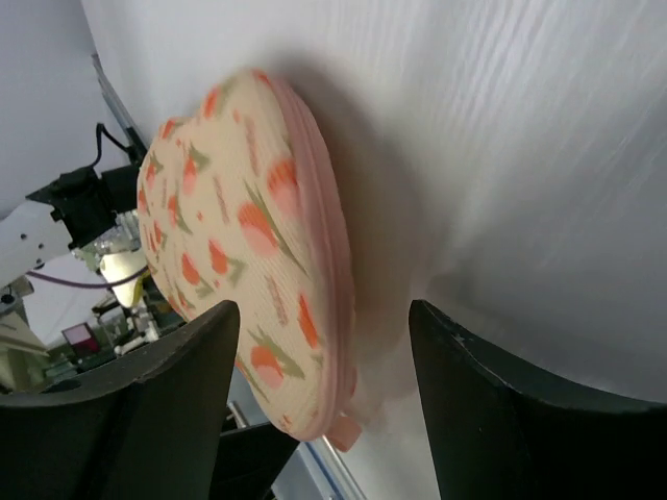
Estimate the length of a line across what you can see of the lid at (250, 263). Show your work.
Actual size ≈ 16.5 cm
Endpoints: (210, 90), (290, 435)
Size in pixels = √((290 - 210)² + (435 - 90)²) = 354 px
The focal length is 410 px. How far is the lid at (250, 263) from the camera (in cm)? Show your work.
Depth = focal length · actual size / size in pixels = 410 · 16.5 / 354 = 19.1 cm
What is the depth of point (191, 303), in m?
0.26
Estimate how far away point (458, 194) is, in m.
0.12
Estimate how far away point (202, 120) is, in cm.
18.8
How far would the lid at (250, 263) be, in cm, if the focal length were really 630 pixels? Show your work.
Depth = focal length · actual size / size in pixels = 630 · 16.5 / 354 = 29.4 cm
